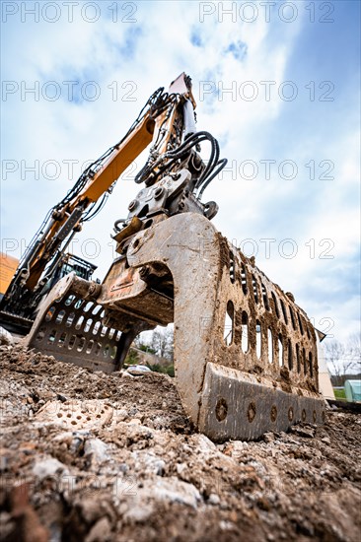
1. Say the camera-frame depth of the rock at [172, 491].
~59.8 cm
